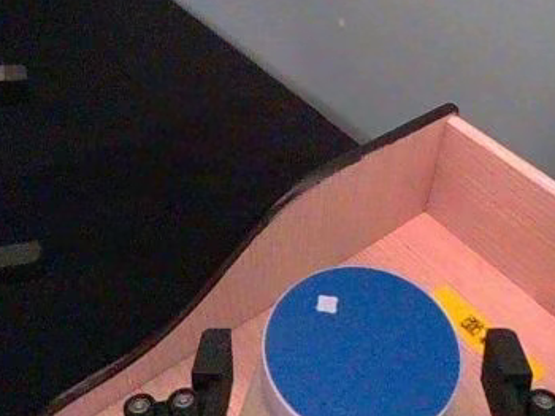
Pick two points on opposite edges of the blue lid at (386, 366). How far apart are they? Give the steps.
True size: about 4.6 cm
Endpoints: (273, 310), (449, 398)
Apparent size = sqrt((449 - 273)^2 + (398 - 310)^2) = 197 px
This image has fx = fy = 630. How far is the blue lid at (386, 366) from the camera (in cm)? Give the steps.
Distance from the camera = focal length * true size / apparent size = 630 * 4.6 / 197 = 14.7 cm
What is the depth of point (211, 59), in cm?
52.2
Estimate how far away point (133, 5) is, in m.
0.584
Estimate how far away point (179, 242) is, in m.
0.375
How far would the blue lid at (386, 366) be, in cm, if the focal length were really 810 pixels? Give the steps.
Distance from the camera = focal length * true size / apparent size = 810 * 4.6 / 197 = 18.9 cm
